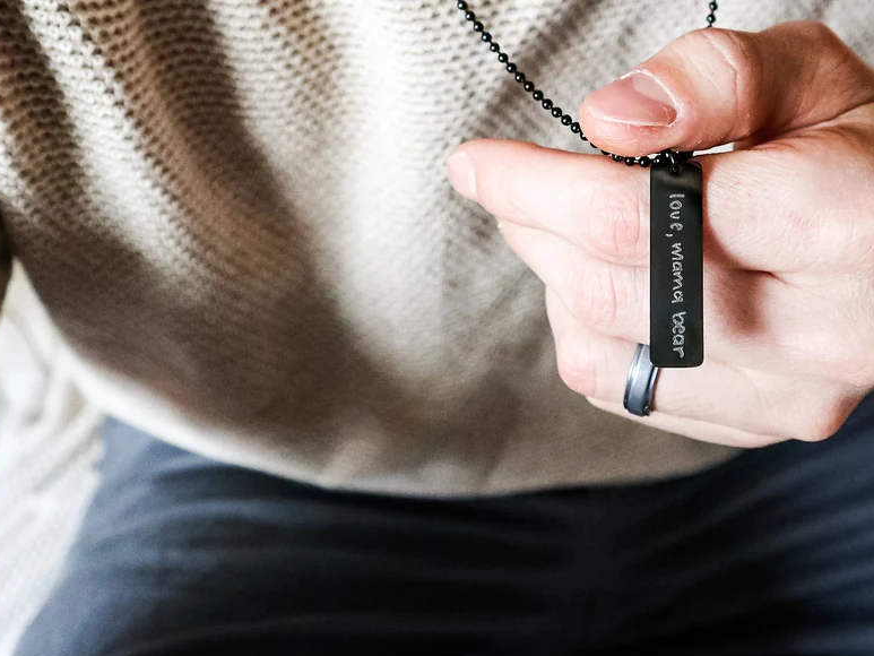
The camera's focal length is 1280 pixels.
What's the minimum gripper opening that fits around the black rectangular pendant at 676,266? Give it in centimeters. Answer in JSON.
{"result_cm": 1.2}
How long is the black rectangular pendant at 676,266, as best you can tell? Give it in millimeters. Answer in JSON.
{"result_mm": 44}
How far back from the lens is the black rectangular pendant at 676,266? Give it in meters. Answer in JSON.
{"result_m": 0.280}
